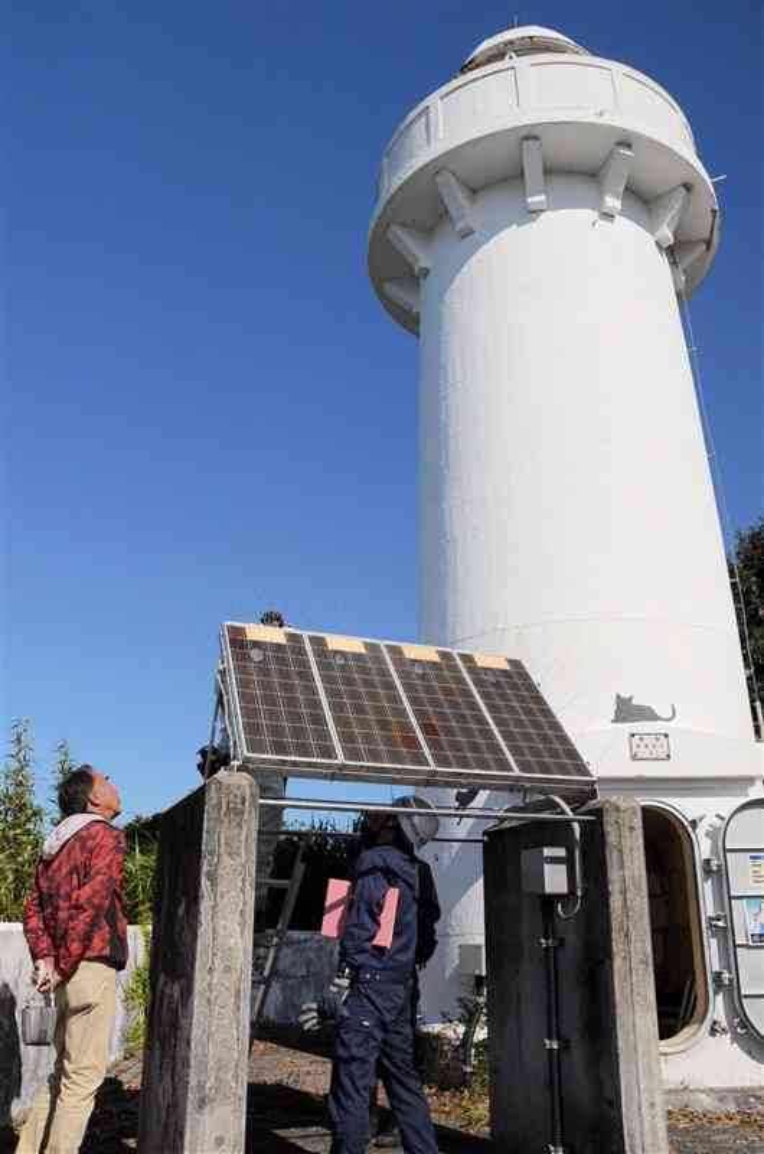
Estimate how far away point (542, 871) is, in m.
5.516
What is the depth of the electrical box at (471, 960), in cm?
907.8
